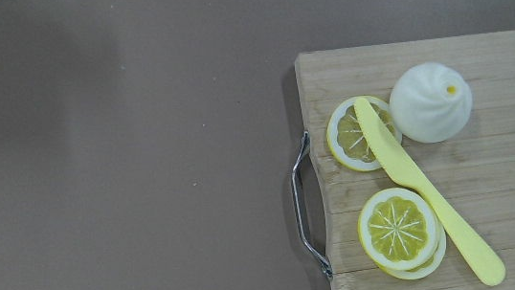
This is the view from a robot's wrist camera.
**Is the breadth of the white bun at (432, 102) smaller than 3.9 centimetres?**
No.

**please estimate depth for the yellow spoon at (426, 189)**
Maybe 33.3 centimetres.

